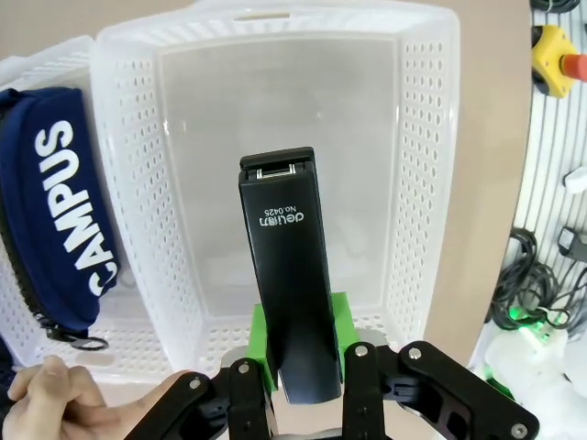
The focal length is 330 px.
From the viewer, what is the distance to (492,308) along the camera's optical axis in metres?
0.51

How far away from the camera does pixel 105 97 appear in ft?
0.53

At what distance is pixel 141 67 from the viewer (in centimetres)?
19.7

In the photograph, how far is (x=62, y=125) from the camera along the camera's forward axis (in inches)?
7.74

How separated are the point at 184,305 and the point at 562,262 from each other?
650mm

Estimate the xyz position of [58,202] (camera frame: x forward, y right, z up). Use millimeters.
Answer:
(210, -181, 18)

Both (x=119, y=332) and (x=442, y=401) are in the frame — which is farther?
(x=119, y=332)

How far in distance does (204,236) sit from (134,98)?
136 millimetres

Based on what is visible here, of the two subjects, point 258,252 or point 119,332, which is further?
point 119,332

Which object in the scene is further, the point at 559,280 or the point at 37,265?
the point at 559,280

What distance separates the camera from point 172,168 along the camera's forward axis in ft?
0.84

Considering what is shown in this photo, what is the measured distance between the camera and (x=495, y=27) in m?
0.21

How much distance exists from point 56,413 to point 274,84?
263mm

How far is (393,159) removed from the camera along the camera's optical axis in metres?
0.26

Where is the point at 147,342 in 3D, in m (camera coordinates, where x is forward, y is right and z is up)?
(0.304, -0.151, -0.120)

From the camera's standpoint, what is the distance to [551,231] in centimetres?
47.0

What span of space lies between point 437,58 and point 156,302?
0.26 meters

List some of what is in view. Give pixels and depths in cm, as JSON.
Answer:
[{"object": "stapler", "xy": [288, 274], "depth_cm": 12.2}]
